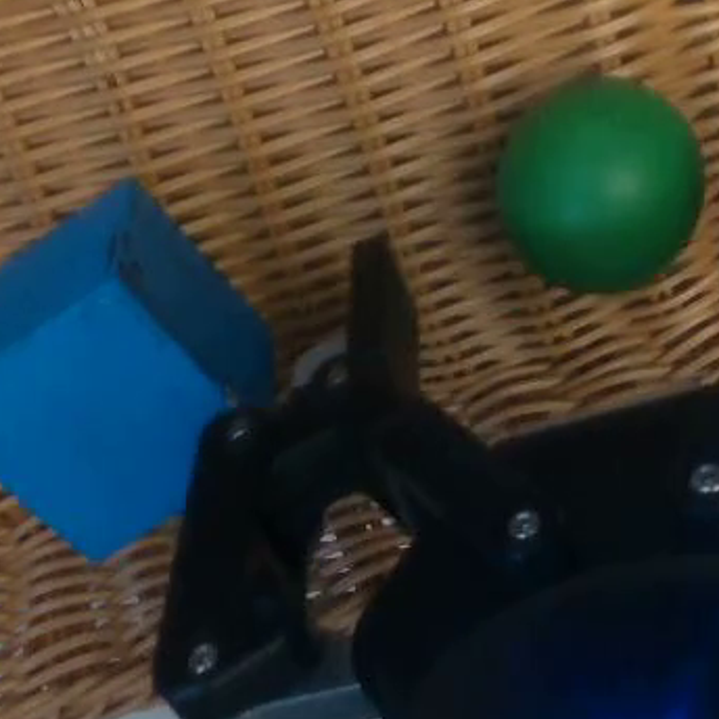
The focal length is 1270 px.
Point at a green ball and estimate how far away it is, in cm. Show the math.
Pixel: (602, 180)
Endpoints: (600, 76), (600, 291)
Apparent size = 291 - 76 = 215 px
Physical size ≈ 4.4 cm
Distance from the camera = focal length * physical size / apparent size = 1270 * 4.4 / 215 = 26.0 cm
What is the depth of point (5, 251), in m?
0.29
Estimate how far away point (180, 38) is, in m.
0.27
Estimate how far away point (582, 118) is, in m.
0.26
